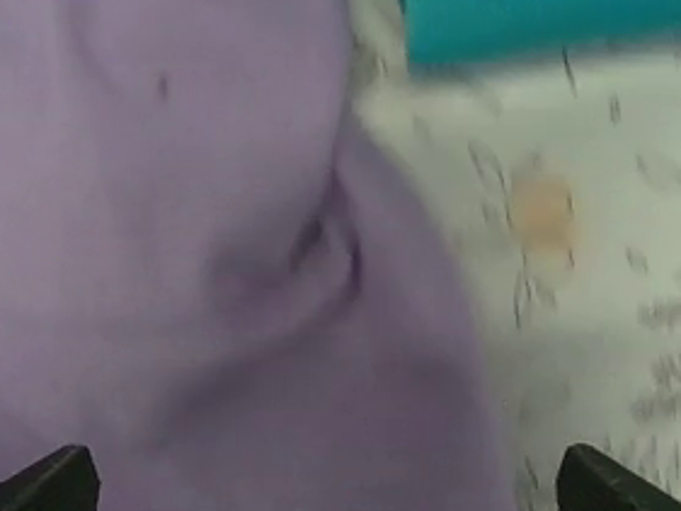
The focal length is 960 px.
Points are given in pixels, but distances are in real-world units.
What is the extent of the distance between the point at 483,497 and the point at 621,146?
0.251 feet

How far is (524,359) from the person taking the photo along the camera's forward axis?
0.194 meters

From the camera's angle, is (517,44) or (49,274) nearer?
(517,44)

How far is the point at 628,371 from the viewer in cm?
19.1

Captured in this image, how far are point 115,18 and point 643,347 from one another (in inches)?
5.00

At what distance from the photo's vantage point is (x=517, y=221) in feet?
0.631

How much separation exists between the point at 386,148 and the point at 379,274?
0.025m

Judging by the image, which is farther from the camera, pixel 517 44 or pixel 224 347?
pixel 224 347

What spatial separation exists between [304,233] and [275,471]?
0.052 metres

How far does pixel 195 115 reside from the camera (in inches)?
7.86

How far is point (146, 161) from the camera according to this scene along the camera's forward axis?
20.2 centimetres

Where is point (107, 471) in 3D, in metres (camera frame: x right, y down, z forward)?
(-0.052, 0.048, 0.208)

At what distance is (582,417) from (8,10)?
0.146 m

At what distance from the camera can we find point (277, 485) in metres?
0.203

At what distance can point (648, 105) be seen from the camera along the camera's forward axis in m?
0.188

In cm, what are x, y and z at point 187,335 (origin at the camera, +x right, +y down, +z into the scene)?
(-3.3, 1.7, 20.3)

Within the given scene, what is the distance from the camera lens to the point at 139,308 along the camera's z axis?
0.671 feet

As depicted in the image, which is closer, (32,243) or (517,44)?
(517,44)

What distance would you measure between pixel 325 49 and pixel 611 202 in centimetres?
6.4

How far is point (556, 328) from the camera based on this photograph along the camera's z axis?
193mm

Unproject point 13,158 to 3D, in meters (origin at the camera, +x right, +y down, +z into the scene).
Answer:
(-0.070, -0.021, 0.206)
